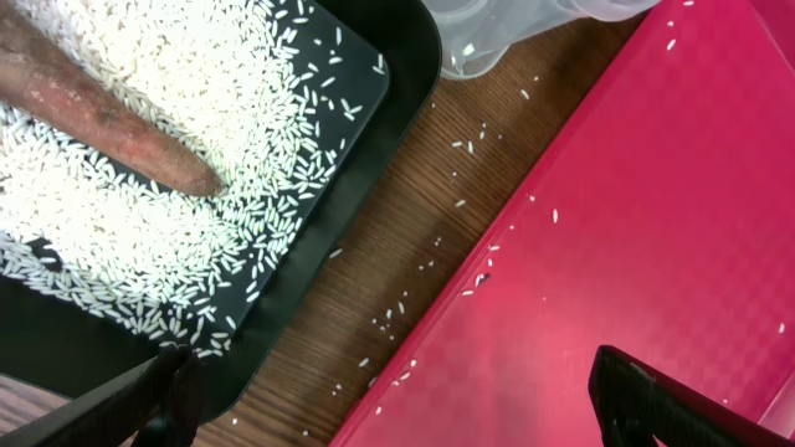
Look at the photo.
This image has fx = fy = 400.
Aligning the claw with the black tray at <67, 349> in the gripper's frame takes 13 cm to the left and 4 cm down.
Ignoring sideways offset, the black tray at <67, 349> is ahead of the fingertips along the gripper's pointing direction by 5 cm.
